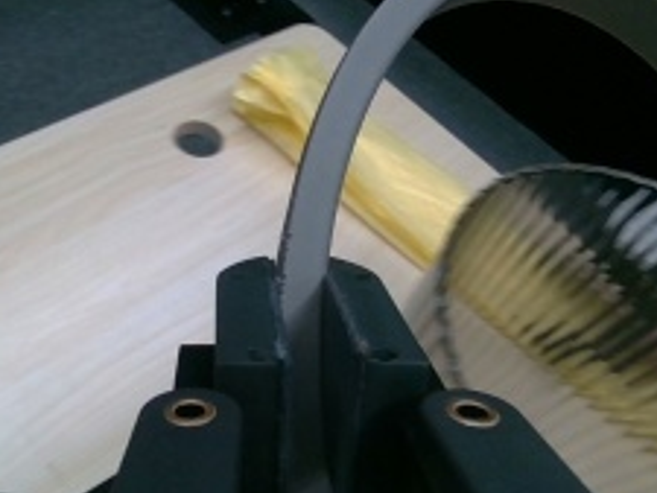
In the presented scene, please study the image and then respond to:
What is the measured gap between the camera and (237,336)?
8.3 cm

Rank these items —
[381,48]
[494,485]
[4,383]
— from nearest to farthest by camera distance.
[494,485] → [381,48] → [4,383]

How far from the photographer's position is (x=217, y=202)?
1.878 ft

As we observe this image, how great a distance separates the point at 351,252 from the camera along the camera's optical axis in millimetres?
587

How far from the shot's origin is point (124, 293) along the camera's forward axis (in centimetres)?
48.9

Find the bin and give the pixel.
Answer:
(623, 328)

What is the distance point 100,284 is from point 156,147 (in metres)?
0.16

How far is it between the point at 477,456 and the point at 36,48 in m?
1.78

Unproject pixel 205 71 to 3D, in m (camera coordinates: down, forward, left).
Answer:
(-0.187, 0.673, 0.132)

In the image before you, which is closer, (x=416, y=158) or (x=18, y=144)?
(x=18, y=144)

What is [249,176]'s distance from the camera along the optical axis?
60.3cm

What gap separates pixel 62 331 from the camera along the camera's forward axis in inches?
17.84

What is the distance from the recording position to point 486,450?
0.07 meters

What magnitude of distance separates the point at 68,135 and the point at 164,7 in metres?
1.41

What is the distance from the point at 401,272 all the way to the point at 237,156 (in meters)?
0.19

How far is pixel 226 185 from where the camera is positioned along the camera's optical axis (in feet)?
1.93

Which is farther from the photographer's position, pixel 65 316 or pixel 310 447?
pixel 65 316

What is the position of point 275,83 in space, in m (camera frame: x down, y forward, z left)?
(-0.155, 0.607, 0.052)
